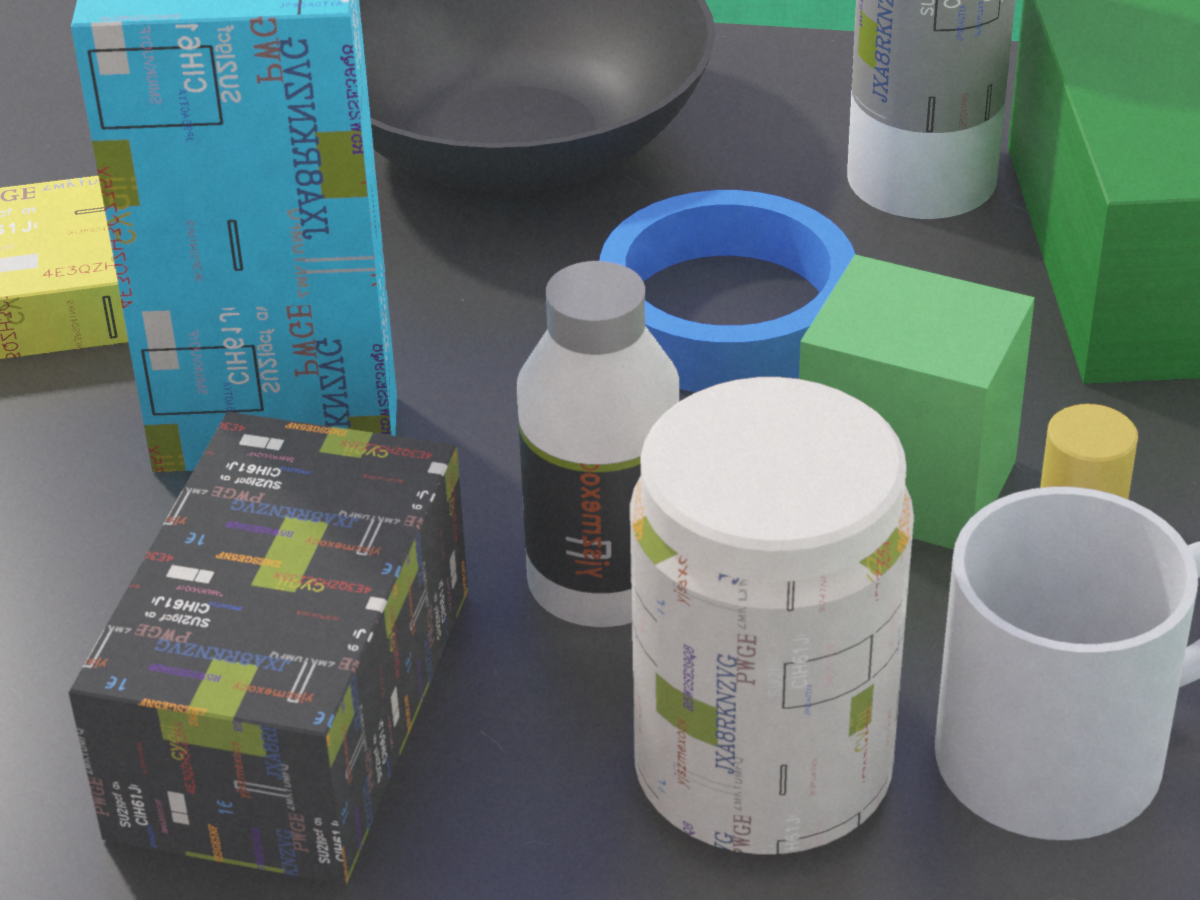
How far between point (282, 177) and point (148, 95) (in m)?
0.050

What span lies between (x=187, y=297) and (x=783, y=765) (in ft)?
0.863

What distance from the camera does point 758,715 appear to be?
0.683 m

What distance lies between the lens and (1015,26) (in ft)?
7.619

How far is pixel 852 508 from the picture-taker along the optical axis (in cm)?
65.6

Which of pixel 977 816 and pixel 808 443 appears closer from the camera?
pixel 808 443

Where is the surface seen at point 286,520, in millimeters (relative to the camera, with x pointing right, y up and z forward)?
(-95, -21, 748)

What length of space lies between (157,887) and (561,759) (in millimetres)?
127

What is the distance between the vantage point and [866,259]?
0.833m

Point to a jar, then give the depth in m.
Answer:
(768, 613), 0.657 m

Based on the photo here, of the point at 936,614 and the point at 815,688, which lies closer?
the point at 815,688

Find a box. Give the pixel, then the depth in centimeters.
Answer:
(275, 647), 70.7 centimeters

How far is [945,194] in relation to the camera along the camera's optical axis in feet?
3.167

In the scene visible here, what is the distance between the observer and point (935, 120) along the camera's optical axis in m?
0.943

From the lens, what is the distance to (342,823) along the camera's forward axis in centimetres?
70.8

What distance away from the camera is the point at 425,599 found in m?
0.763

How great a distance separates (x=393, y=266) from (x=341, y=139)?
0.588 ft

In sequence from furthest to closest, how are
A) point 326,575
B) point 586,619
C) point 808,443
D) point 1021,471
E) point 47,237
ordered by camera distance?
point 47,237
point 1021,471
point 586,619
point 326,575
point 808,443

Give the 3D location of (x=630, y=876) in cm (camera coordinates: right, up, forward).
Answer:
(0.9, -12.5, 72.3)
